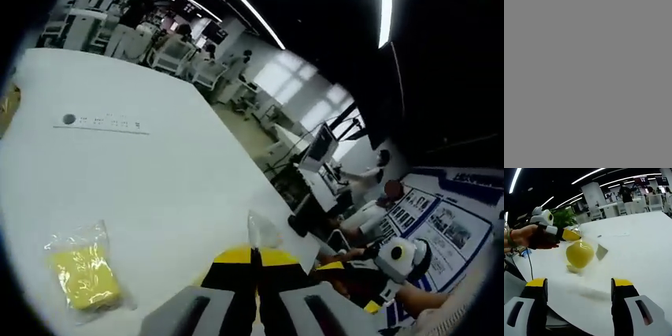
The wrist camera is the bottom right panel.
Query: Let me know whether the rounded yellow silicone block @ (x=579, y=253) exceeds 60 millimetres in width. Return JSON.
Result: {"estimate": true}
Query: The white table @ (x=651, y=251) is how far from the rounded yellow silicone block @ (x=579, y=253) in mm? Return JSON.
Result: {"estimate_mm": 343}
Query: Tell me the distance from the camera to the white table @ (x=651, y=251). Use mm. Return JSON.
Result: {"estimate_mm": 294}
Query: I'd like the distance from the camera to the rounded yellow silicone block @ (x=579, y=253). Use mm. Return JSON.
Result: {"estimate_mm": 240}
